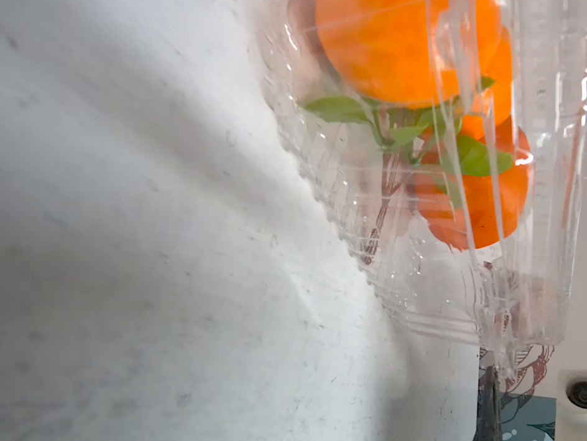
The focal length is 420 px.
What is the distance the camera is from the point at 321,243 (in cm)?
16.1

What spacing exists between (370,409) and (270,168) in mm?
126

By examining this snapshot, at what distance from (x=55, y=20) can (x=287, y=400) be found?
108 mm

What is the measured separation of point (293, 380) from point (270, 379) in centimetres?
1.3

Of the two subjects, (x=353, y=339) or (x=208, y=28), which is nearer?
(x=208, y=28)

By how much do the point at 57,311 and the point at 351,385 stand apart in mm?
127

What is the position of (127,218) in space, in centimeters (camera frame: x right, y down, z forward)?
(-3.1, 0.0, 9.4)

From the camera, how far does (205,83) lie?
0.113m

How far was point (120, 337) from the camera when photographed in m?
0.092

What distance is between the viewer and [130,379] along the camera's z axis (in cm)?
9.3

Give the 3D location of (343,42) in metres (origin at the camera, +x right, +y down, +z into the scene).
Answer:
(0.015, -0.046, 0.124)

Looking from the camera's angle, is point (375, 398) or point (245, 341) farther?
point (375, 398)

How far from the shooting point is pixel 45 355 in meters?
0.080

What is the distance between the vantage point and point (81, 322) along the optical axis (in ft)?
0.281

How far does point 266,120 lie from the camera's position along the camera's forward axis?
133 mm

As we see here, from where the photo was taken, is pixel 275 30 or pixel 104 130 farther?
pixel 275 30

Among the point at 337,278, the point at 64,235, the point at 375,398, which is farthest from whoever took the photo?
the point at 375,398

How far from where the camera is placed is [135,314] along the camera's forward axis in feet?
0.310

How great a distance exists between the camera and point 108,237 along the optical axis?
0.298ft

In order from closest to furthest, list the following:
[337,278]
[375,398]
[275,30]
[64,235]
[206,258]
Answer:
[64,235], [206,258], [275,30], [337,278], [375,398]

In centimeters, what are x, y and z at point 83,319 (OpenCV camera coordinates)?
(-3.7, 1.7, 8.6)

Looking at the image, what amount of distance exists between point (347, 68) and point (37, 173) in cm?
8.0

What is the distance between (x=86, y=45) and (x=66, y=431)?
0.064 m
